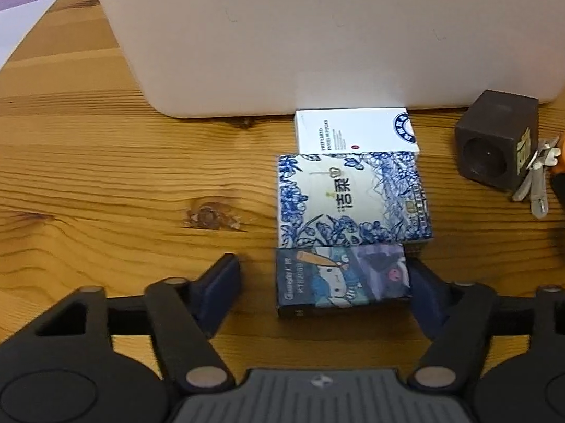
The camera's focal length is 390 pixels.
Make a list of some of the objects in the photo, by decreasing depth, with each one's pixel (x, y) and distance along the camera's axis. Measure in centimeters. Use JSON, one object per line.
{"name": "white small box", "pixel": [372, 130], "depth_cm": 19.4}
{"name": "dark brown box", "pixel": [496, 139], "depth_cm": 16.8}
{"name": "blue floral tissue pack", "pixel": [345, 200], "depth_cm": 16.1}

